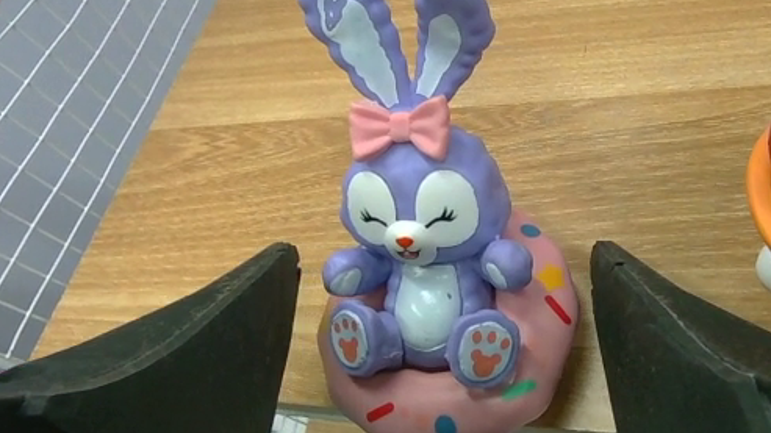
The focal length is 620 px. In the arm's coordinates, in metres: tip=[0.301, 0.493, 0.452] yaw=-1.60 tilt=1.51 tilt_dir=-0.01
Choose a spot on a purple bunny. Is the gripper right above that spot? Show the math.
Purple bunny: at (419, 219)
Going straight down, the gripper lands at: (443, 254)
Gap right in the picture ~ 0.003 m
Gap up in the picture ~ -0.007 m, ignoring height (the point only appears above the landing spot because of the viewpoint)
Picture right, in the arm's axes = (cos(yaw), sin(yaw)) = (cos(-1.60), sin(-1.60)) = (-0.029, -1.000)
Picture up, in the arm's axes = (-sin(yaw), cos(yaw)) = (1.000, -0.029)
Move = gap right * picture right + gap up * picture up = 0.003 * (-0.029, -1.000) + (-0.007) * (1.000, -0.029) = (-0.007, -0.003) m
Goal = tip + move = (0.301, 0.493) + (-0.007, -0.003) = (0.294, 0.490) m
Distance to move = sqrt((-0.007)**2 + (-0.003)**2) = 0.008 m
Lined up (within 0.02 m)? 0.008 < 0.02, so yes
